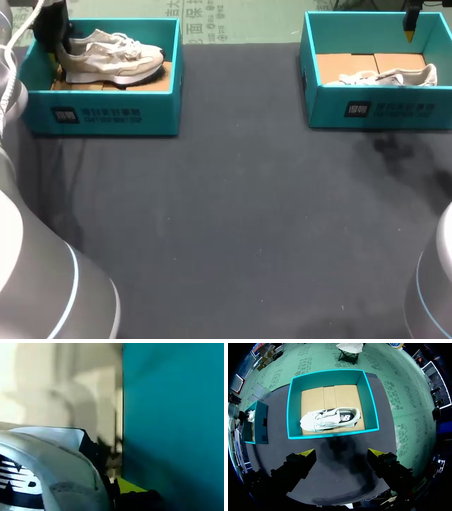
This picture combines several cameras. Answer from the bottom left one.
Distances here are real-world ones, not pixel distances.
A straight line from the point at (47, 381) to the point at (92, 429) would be 71mm long.
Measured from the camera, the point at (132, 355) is 130mm away.
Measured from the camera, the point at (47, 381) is 140mm away.
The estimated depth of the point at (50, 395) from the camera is 141mm.
